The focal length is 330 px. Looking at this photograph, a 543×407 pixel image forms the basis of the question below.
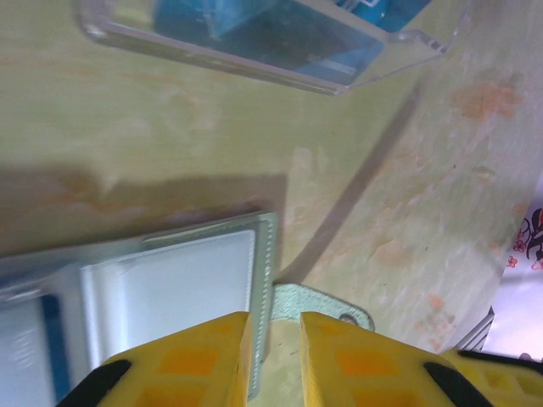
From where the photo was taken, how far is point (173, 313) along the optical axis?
12.0 centimetres

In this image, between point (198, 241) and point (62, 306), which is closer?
point (62, 306)

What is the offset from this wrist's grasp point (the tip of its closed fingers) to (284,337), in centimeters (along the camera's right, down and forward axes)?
(0.6, 4.5, 9.1)

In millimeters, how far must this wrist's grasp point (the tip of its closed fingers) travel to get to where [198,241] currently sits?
39

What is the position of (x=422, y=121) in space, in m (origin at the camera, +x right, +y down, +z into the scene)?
(0.097, -0.052, 0.212)

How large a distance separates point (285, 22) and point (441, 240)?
269 millimetres

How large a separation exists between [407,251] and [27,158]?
248 millimetres

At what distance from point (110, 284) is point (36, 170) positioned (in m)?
0.04

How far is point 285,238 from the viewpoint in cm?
16.0

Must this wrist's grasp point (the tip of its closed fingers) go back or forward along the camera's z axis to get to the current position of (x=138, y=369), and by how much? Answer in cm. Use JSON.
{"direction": "back", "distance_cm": 3.3}

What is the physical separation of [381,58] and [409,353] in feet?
0.34

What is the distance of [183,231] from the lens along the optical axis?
115 millimetres

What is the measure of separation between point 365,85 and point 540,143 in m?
0.41

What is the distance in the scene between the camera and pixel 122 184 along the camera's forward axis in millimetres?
103

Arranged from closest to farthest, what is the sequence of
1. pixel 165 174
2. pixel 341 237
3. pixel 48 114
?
pixel 48 114, pixel 165 174, pixel 341 237

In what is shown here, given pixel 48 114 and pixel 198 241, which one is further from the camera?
pixel 198 241

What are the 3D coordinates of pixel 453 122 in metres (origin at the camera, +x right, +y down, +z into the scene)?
(0.133, -0.059, 0.241)

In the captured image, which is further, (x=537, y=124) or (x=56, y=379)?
(x=537, y=124)

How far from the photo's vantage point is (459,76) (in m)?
0.23

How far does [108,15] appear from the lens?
8.6 centimetres

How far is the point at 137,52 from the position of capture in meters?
0.09

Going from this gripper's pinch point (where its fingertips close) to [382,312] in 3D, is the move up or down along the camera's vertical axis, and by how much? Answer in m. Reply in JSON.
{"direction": "down", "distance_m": 0.058}

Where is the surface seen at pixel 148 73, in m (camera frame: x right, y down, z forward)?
(-0.036, -0.038, 0.097)

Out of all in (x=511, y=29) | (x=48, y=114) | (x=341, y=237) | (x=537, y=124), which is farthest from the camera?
(x=537, y=124)

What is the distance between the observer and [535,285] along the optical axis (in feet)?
1.80

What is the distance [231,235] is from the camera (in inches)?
5.01

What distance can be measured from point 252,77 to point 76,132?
0.199 feet
